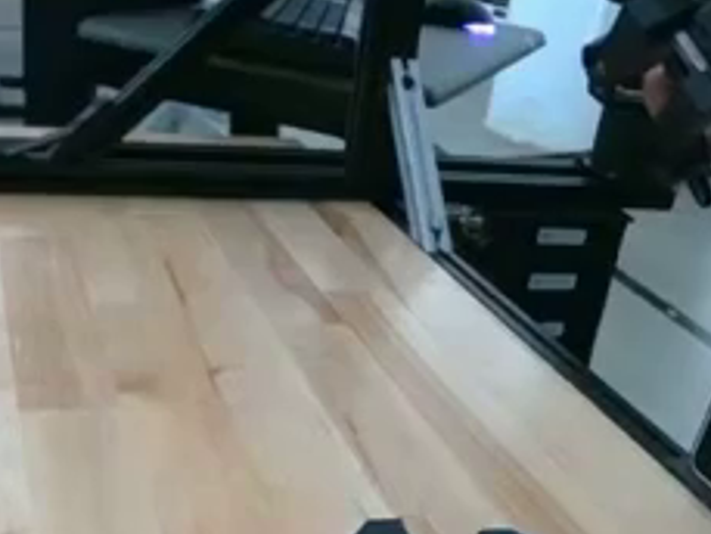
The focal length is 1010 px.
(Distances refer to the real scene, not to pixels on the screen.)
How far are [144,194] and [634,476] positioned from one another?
16.18 inches

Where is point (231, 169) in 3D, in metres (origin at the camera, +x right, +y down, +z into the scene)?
(-0.089, -0.068, 0.737)

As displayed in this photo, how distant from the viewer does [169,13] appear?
3.289ft

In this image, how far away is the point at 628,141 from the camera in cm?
83.4

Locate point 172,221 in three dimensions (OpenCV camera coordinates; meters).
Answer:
(-0.121, -0.028, 0.671)

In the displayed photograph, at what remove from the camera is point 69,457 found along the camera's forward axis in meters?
0.388

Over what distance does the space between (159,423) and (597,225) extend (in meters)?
0.501

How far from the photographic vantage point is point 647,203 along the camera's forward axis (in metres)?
0.841

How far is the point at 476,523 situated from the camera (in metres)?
0.387

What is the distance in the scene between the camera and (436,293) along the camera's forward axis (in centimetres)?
61.6

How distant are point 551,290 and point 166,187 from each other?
0.322 m

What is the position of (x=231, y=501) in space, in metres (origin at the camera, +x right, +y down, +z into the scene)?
(-0.047, 0.090, 0.376)

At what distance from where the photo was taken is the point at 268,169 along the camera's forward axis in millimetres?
748

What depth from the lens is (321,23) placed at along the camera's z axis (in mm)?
862

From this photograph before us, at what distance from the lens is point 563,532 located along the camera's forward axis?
0.391 metres
